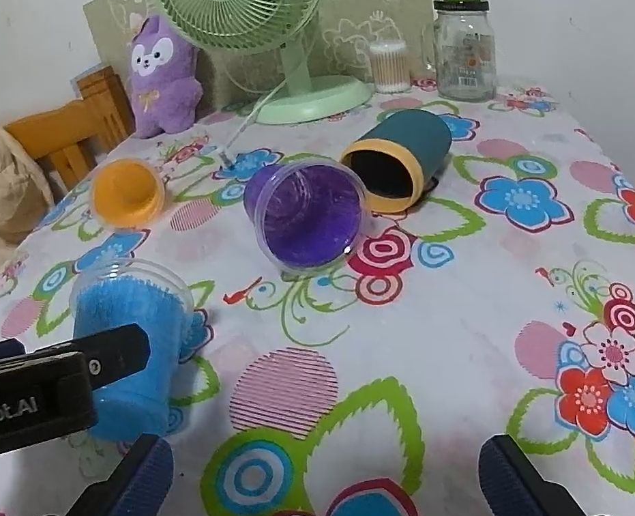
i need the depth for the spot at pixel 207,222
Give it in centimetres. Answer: It's roughly 36.9 centimetres from the lens.
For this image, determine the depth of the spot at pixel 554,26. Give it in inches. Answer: Estimated at 20.7 inches.
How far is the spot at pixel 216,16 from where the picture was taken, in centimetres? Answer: Approximately 43.2 centimetres.
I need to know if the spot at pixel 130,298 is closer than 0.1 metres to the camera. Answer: no
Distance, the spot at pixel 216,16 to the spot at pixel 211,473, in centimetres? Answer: That's roughly 47.2 centimetres.
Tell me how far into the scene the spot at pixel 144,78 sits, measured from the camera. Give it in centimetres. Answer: 59.6 centimetres.
